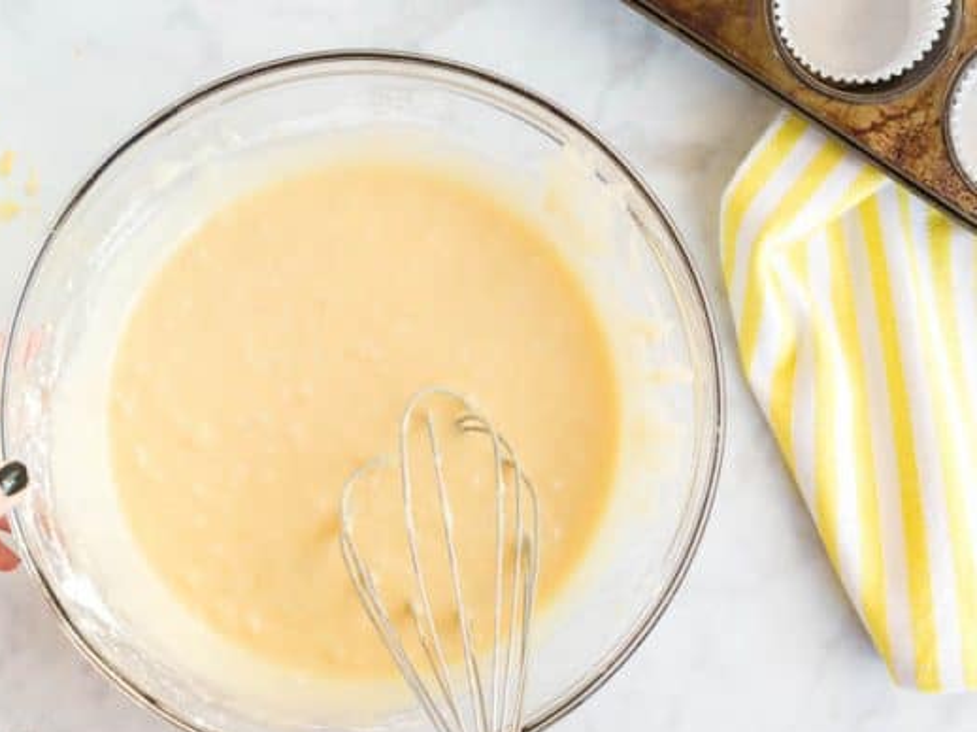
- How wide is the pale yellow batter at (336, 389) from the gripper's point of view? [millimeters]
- 191 millimetres.
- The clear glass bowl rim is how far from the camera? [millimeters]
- 667 millimetres.
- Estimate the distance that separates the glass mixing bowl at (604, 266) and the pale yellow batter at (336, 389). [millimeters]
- 112 millimetres.
